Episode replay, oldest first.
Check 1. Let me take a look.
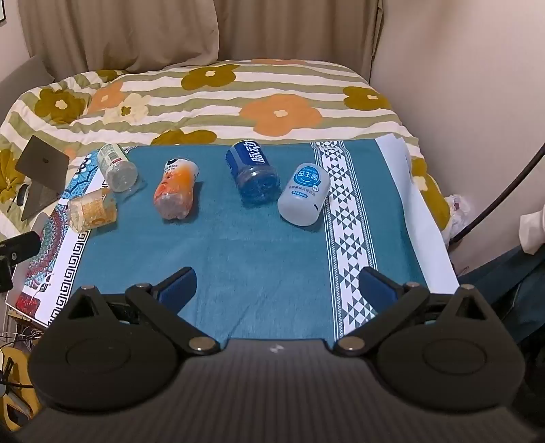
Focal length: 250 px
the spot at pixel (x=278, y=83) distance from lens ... 99.9 cm
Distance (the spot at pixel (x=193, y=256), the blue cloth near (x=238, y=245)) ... 6.7 cm
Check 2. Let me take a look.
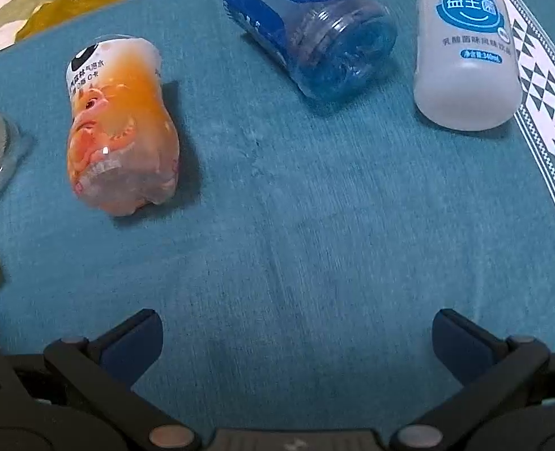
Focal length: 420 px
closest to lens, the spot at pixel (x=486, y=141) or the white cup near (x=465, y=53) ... the white cup near (x=465, y=53)
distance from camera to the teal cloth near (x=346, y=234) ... 21.6 cm
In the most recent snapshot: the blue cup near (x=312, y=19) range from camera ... 18.9 cm
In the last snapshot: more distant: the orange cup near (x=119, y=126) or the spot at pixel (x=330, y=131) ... the spot at pixel (x=330, y=131)
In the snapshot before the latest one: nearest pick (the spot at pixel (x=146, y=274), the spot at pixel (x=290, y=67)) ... the spot at pixel (x=146, y=274)
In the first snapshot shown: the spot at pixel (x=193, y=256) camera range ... 33.9 cm
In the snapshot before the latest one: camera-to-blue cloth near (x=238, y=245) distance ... 35.2 cm
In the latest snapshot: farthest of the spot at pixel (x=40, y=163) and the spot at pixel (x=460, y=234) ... the spot at pixel (x=40, y=163)
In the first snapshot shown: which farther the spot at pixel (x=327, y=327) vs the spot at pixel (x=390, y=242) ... the spot at pixel (x=390, y=242)
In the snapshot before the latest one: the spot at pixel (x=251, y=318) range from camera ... 29.0 cm
